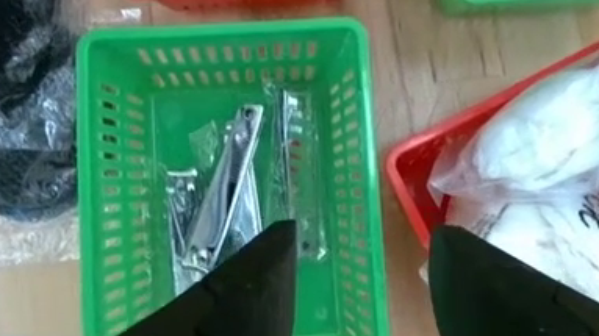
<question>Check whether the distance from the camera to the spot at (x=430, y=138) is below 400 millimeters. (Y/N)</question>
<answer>Y</answer>
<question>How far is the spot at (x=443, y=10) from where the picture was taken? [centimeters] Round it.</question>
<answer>About 26 centimeters from the camera.</answer>
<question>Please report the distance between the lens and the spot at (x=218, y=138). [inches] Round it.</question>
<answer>Somewhere near 10 inches.</answer>
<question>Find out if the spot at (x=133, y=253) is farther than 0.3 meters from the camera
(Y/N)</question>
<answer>N</answer>
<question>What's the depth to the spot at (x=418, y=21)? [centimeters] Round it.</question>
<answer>Approximately 26 centimeters.</answer>
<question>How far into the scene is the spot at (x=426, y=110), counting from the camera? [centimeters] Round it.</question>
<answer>It's about 25 centimeters away.</answer>
